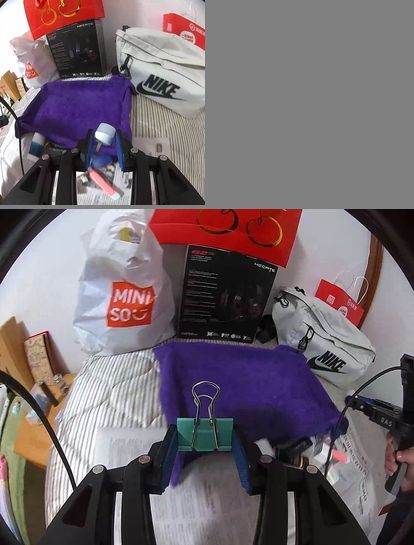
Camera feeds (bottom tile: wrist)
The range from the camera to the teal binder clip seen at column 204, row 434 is 109mm.
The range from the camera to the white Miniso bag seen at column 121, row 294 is 211mm.
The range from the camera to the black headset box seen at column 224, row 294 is 309mm.
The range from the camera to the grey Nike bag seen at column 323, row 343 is 314mm.
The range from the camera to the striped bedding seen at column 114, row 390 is 249mm.
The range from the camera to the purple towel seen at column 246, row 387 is 293mm.
